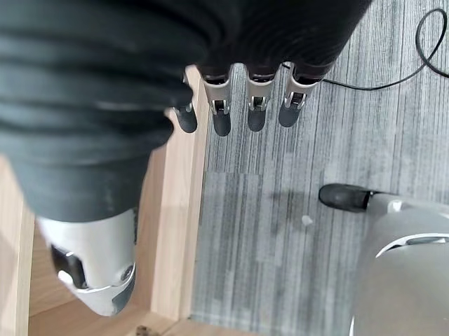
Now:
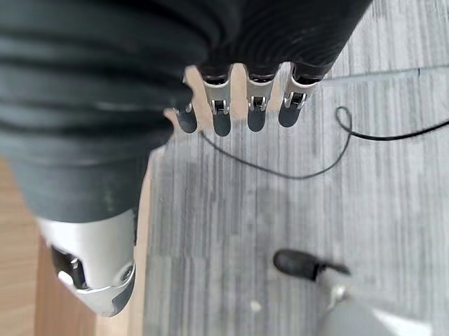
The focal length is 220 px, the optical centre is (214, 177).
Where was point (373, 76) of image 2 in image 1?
out of view
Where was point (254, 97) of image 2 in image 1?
on the gripper
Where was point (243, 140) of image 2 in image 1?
hidden
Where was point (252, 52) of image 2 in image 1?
on the gripper
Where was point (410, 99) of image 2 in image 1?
out of view
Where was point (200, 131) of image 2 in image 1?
hidden
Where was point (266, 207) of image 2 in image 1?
[328, 123]
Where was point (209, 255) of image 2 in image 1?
[263, 172]
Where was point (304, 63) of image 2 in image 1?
on the gripper
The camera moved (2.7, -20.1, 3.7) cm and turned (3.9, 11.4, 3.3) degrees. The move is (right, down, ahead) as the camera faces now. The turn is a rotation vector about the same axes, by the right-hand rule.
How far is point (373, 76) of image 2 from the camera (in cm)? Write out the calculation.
Same point in image 1: out of view, so can't triangulate
Depth by eye ≈ 60.1 cm
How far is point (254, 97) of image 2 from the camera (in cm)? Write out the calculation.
Same point in image 1: it moves with the camera, so can't triangulate
Depth by eye ≈ 15.0 cm
